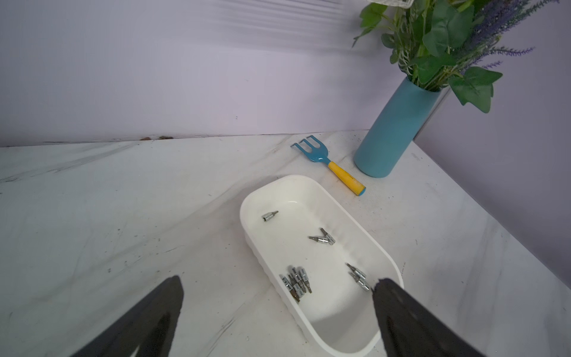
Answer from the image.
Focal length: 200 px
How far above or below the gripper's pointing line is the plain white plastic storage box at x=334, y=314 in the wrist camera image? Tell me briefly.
Approximately 22 centimetres down.
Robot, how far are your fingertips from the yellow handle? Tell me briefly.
The gap is 40 centimetres.
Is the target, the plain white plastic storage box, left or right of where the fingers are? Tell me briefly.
Right!
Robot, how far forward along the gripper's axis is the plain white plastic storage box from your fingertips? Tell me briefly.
Looks like 12 centimetres.
